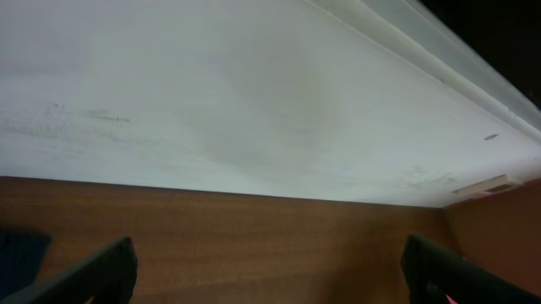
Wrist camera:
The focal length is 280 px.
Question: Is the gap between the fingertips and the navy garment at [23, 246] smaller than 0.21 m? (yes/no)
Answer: no

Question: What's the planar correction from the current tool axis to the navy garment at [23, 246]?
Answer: left by 0.275 m, then down by 0.154 m

